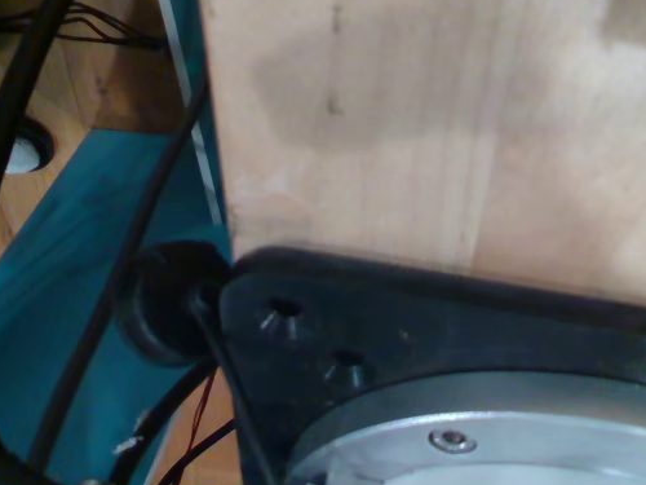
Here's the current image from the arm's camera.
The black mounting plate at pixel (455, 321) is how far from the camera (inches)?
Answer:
approximately 5.1 inches
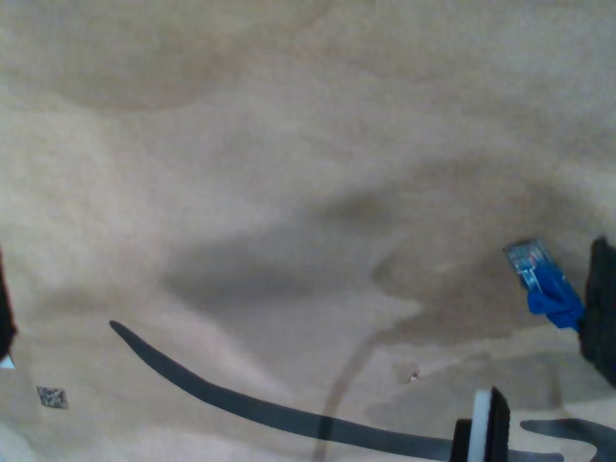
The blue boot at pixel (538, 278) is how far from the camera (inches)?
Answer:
approximately 9.0 inches
